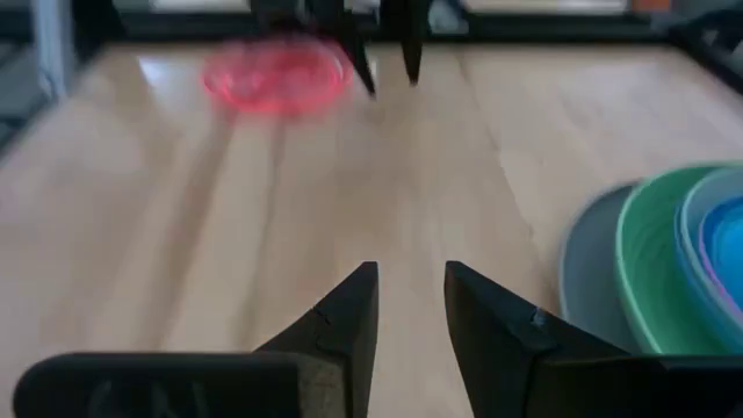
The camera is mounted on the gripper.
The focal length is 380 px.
From the viewpoint of this photo, the green plate at (666, 323) is 0.19 m away.
The distance separating the grey plate at (589, 297) from the fingertips is 0.15 m.
Compared with the fingertips, the green plate at (666, 323) sits off to the side by 0.14 m to the right.
Going by the hand-eye camera, the hand must shift toward the green plate at (666, 323) down.
